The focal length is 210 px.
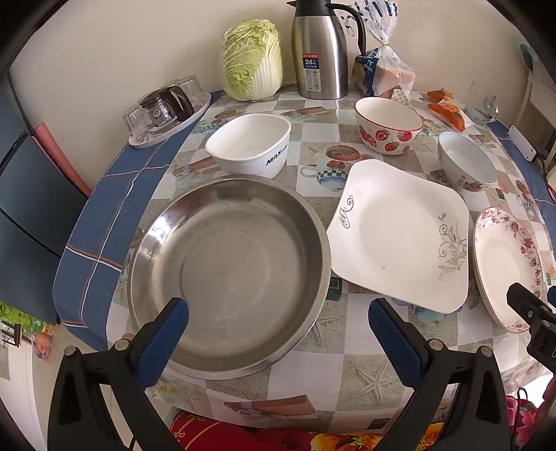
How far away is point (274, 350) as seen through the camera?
0.164m

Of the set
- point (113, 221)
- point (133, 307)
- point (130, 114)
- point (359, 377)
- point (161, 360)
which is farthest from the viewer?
point (130, 114)

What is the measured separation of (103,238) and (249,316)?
330 mm

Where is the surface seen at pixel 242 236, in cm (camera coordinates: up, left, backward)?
(0.3, 4.2, -25.7)

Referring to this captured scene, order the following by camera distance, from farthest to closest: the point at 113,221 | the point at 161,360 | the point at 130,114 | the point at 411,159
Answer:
1. the point at 130,114
2. the point at 113,221
3. the point at 411,159
4. the point at 161,360

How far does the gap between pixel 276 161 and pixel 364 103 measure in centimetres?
19.2

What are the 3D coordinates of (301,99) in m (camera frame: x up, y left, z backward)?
(0.332, -0.059, -0.428)

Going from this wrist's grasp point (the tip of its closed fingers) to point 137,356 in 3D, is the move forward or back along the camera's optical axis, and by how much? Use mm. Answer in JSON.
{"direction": "back", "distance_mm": 74}

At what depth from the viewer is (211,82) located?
0.518 meters

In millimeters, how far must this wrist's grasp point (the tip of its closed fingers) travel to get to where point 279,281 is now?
92

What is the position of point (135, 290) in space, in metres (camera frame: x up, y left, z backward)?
(-0.062, 0.171, -0.211)

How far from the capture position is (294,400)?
0.520 ft

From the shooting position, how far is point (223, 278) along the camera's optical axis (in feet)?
0.765

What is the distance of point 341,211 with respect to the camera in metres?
0.225

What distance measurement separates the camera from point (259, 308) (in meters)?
0.211

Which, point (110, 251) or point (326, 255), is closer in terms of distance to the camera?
point (326, 255)

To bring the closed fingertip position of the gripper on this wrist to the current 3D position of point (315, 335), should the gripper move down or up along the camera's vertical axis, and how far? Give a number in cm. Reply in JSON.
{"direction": "down", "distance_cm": 5.9}

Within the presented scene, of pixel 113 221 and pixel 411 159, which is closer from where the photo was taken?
pixel 411 159

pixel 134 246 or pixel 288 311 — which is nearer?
pixel 288 311

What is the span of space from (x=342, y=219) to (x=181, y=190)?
25.6 centimetres

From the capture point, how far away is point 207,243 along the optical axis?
26.0 cm

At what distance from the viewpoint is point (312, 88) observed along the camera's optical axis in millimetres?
397

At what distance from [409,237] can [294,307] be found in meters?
0.154

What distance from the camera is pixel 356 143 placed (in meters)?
0.315

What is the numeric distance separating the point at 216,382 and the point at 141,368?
159mm

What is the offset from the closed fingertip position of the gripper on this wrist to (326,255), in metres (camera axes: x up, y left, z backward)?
(0.019, -0.046, -0.062)

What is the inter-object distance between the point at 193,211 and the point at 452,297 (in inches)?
13.02
